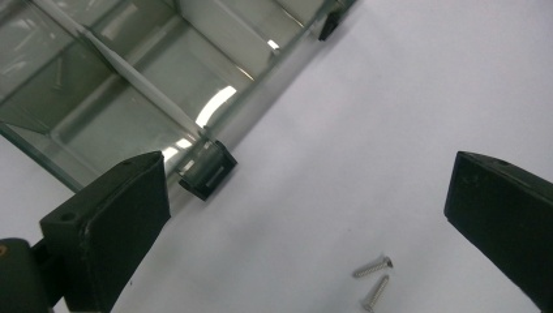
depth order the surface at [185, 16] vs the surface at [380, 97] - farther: surface at [380, 97]
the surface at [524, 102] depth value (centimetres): 21.0
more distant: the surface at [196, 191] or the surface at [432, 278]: surface at [432, 278]
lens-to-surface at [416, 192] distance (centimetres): 18.4
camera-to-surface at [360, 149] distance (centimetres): 17.9
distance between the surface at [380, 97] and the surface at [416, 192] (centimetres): 6.7
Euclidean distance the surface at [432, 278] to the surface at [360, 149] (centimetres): 9.5
